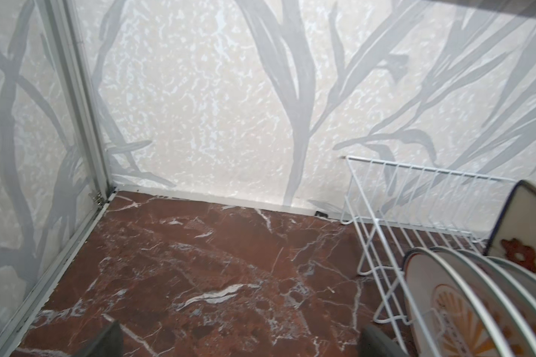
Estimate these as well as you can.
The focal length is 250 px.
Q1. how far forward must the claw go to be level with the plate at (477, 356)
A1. 7.6 centimetres

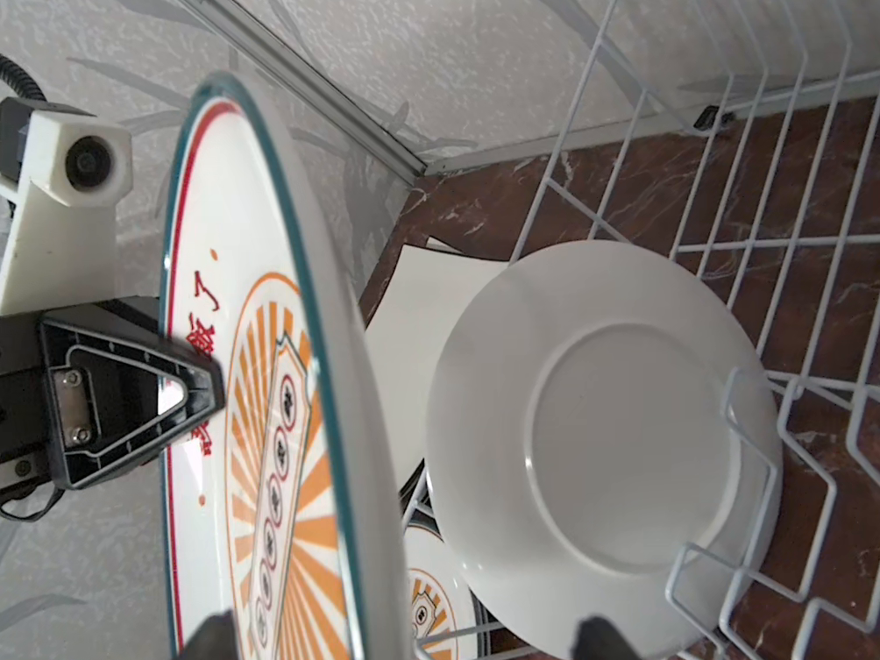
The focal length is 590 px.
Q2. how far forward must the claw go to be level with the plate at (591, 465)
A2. 15.2 centimetres

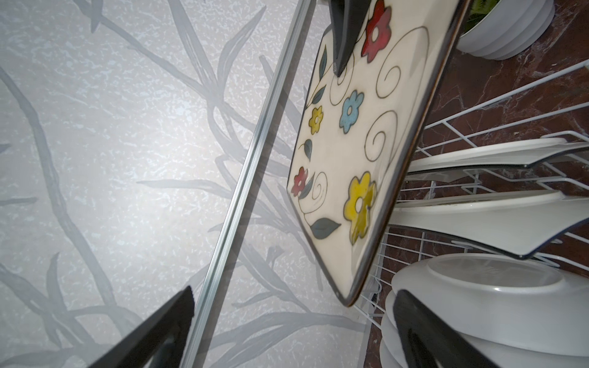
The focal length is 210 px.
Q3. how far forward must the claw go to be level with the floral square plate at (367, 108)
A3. 10.9 centimetres

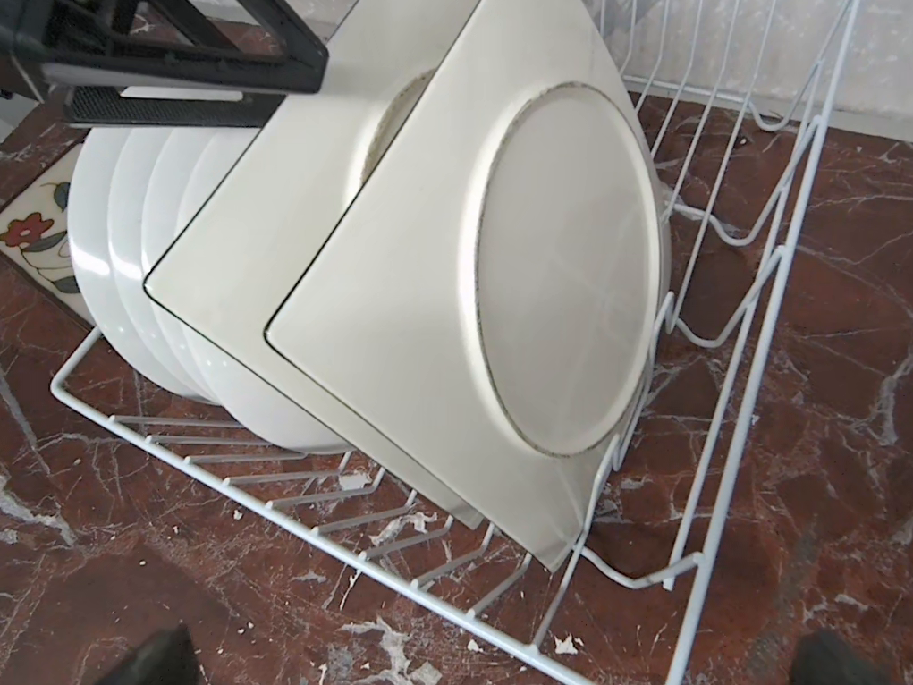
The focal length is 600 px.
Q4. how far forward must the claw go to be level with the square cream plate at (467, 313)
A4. 13.7 centimetres

